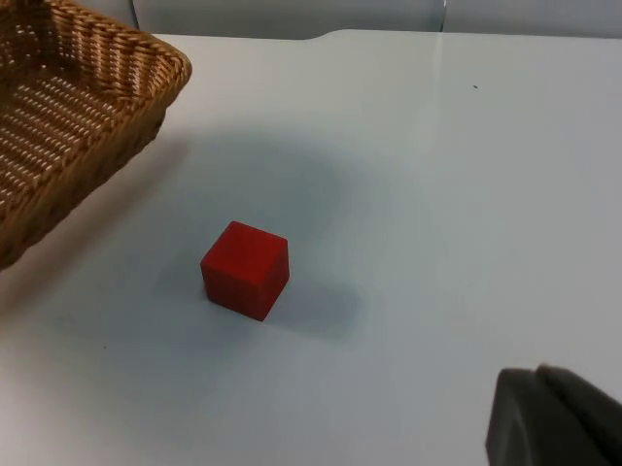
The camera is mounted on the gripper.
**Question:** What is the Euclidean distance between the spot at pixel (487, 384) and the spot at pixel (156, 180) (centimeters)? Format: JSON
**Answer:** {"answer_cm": 34.7}

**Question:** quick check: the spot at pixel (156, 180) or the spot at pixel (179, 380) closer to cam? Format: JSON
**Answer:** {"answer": "spot at pixel (179, 380)"}

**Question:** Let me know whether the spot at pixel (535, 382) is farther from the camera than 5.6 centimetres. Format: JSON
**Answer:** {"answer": true}

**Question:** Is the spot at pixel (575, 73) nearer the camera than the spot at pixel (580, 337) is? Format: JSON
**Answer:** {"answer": false}

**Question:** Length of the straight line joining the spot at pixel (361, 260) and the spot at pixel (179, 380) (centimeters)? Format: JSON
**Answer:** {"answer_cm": 17.6}

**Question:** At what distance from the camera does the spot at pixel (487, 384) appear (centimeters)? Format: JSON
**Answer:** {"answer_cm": 42.0}

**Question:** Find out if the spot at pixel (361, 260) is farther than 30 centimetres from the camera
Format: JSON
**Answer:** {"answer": true}

